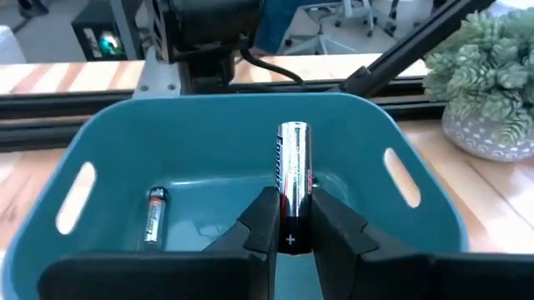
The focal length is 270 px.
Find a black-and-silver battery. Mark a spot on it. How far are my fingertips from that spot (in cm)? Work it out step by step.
Where the fingertips would meet: at (294, 200), depth ~ 11.0 cm
Black-and-silver battery: at (294, 146), depth ~ 10.3 cm
Forward = object depth - fingertip depth = 10.3 - 11.0 = -0.7 cm
Right of the fingertips ~ -0.1 cm
Down from the fingertips ~ -2.2 cm
Total distance = sqrt(forward**2 + right**2 + down**2) = sqrt((-0.7)**2 + (-0.1)**2 + (-2.2)**2) = 2.3 cm
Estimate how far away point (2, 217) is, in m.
0.204
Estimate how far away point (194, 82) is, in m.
0.254
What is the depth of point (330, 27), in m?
2.715
